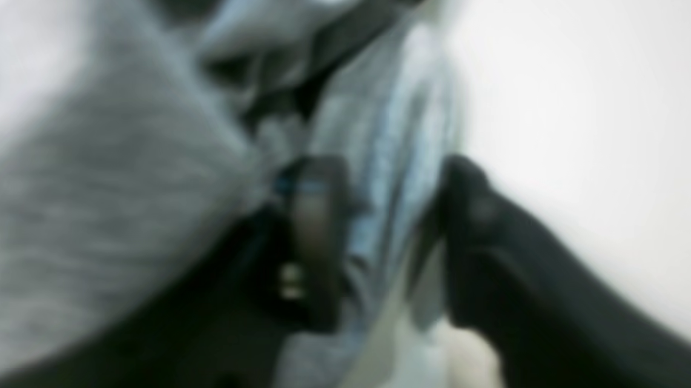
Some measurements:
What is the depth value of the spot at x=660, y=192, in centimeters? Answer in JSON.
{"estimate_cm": 8.9}
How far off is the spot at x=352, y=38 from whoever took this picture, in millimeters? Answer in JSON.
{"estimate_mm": 120}
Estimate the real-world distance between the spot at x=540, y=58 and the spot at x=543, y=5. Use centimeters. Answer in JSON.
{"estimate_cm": 1.8}
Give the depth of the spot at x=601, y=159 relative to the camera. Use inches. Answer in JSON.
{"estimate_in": 3.8}
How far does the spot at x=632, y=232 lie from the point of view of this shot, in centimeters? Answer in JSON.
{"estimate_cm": 9.0}
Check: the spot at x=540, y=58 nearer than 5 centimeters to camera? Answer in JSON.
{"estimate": false}
